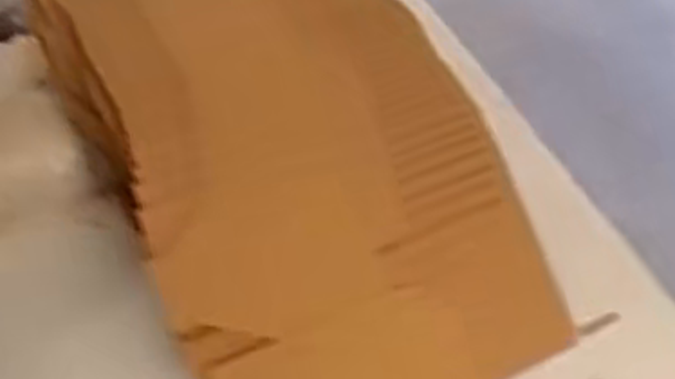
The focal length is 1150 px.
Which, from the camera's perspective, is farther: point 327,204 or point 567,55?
point 567,55

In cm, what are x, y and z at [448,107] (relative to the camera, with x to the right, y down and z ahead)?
(8.4, -6.3, 87.9)

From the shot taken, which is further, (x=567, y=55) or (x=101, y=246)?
(x=567, y=55)

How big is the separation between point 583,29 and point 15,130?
4.526 feet

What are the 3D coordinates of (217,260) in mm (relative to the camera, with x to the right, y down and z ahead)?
(-82, 48, 778)

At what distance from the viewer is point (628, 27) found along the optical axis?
2.020m

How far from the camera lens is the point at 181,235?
0.780 m

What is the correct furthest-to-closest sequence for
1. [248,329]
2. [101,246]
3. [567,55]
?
[567,55], [101,246], [248,329]

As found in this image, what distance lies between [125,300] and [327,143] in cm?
19.1

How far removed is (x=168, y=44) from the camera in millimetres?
837

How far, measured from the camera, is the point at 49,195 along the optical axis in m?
0.859

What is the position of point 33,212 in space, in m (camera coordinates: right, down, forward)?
(-0.231, 0.017, 0.864)

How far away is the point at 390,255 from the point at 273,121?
0.427ft

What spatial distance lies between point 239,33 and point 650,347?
0.378 metres

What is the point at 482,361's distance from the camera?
31.64 inches

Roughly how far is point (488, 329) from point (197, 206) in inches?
8.68

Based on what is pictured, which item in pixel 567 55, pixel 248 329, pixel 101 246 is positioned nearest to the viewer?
pixel 248 329

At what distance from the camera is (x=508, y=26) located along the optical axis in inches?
79.92

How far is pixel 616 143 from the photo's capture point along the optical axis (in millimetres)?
1916

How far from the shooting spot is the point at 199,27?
2.796ft

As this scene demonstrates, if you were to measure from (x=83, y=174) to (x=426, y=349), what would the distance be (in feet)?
0.939

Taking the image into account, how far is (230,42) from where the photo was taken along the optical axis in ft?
2.820
